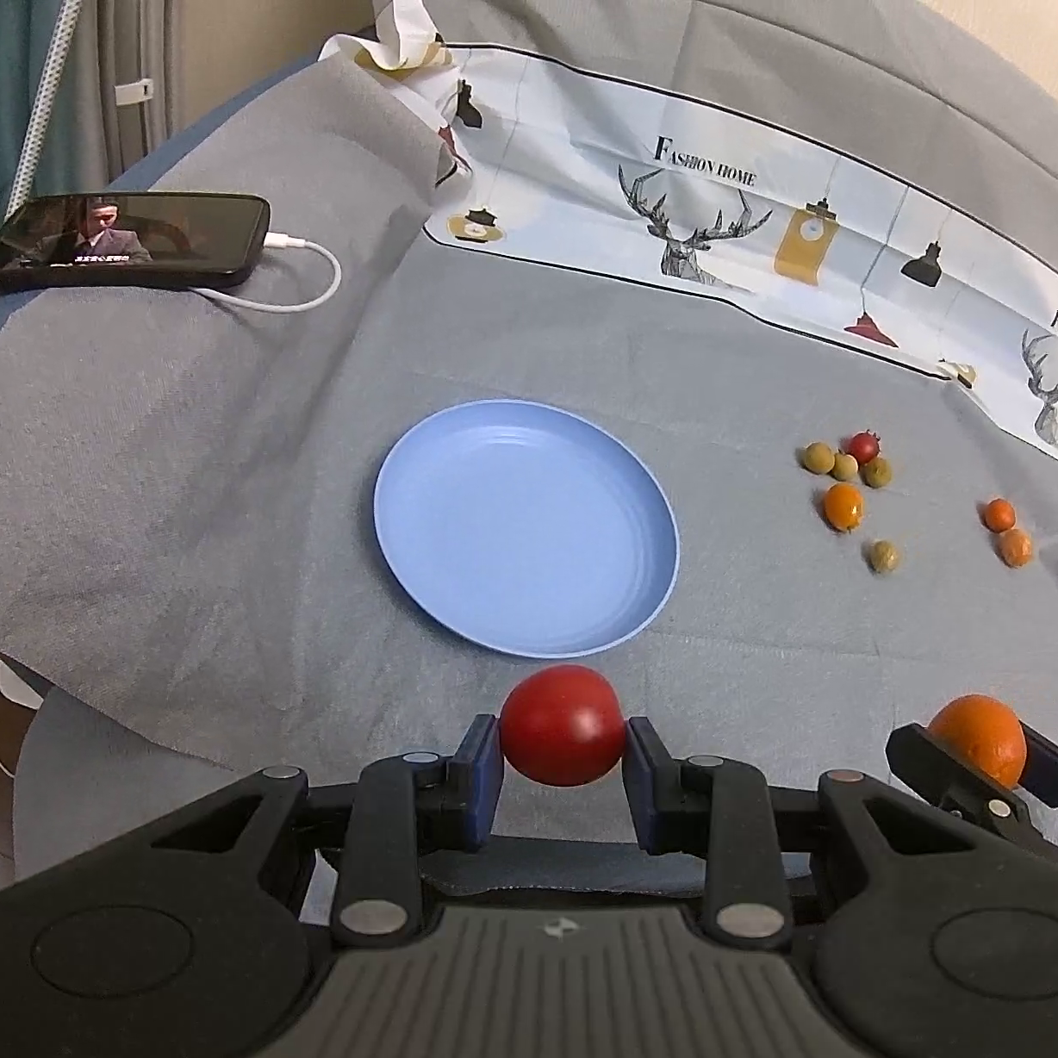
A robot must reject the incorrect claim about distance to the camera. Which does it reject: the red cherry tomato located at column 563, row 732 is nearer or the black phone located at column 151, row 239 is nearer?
the black phone is nearer
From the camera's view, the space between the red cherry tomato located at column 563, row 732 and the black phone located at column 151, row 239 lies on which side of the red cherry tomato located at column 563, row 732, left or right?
left
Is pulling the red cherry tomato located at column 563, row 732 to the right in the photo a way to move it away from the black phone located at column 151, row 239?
yes
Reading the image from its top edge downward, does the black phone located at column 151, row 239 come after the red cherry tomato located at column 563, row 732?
no
